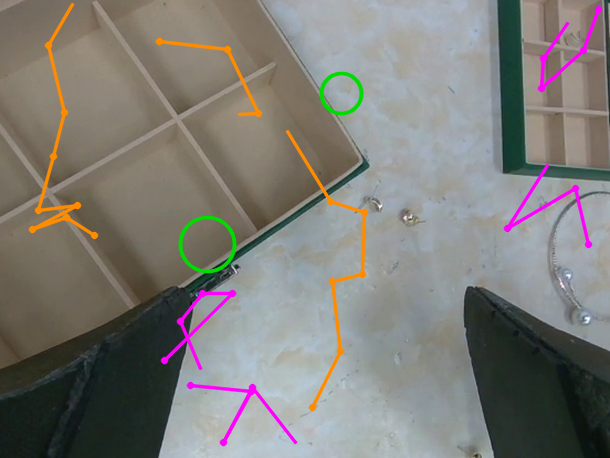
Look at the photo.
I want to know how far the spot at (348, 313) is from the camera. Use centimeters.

33.0 cm.

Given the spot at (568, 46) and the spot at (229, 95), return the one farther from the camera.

The spot at (568, 46).

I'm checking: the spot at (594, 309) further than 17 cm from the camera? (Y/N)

Y.

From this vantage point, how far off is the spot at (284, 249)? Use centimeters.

32.4 cm.

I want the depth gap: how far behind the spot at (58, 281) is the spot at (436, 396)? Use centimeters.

5.4 cm.

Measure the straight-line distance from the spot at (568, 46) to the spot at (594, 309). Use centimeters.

21.2 cm.

